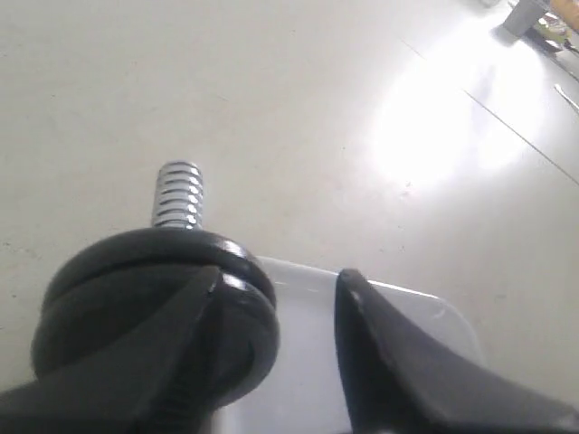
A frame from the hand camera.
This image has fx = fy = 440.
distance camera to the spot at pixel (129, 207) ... 27 centimetres
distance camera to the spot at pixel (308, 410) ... 24 centimetres
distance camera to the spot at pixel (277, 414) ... 23 centimetres
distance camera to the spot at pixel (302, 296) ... 28 centimetres
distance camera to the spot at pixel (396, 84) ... 54 centimetres
